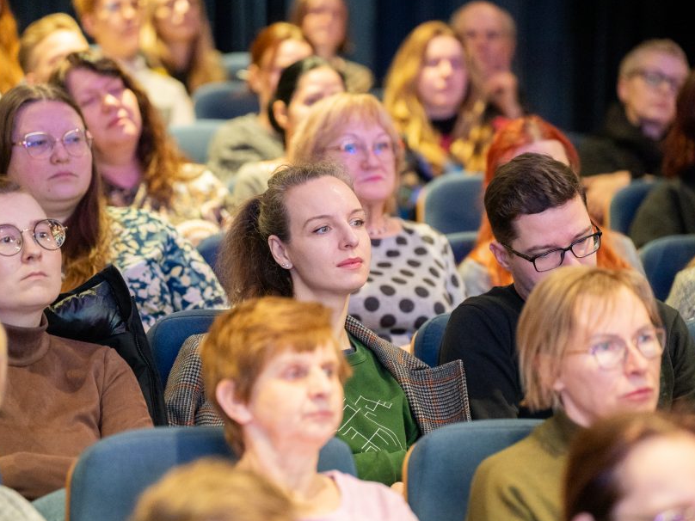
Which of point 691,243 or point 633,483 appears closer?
point 633,483

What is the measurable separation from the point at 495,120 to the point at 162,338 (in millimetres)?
4348

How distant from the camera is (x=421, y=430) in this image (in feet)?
13.6

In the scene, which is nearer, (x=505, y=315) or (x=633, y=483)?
(x=633, y=483)

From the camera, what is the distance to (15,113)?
16.8 feet

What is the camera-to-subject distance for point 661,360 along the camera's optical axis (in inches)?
160

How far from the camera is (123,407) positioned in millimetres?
3893

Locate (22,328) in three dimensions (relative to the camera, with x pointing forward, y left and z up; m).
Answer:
(3.89, 0.62, -0.13)

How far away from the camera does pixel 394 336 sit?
5.51m

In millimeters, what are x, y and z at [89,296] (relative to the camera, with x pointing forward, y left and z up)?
(4143, 526, -73)

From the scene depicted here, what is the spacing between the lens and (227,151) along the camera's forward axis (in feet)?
25.1

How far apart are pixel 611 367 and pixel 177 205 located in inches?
122

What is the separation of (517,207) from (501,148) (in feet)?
6.15

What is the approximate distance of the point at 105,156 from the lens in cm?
608

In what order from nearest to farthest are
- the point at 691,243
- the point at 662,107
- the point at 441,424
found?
the point at 441,424
the point at 691,243
the point at 662,107

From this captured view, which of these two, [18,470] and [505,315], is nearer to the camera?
[18,470]

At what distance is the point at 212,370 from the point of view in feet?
10.3

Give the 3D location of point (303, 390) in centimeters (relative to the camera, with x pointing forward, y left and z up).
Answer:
(300, 7, -19)

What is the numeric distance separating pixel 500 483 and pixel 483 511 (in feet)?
0.16

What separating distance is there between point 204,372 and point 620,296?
691 millimetres

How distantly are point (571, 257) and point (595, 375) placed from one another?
0.98 meters

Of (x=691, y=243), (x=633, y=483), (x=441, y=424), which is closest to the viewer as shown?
(x=633, y=483)

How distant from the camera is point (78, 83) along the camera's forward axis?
606 centimetres
